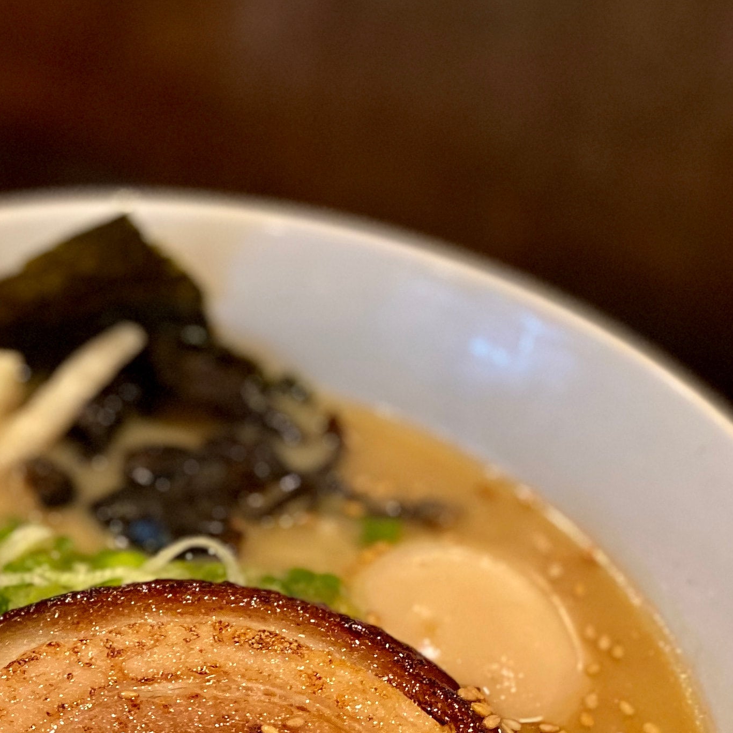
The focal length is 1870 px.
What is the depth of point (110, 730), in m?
0.239
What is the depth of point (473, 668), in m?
0.273
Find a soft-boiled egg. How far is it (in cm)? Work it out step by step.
Pixel: (478, 623)
Opposite edges: (374, 559), (583, 689)
Size in the image = √((583 − 374)² + (689 − 559)²) = 246 px
Real size ≈ 3.7 cm
Distance = focal length × real size / size in the image = 1870 × 3.7 / 246 = 28.1 cm
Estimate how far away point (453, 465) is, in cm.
31.5
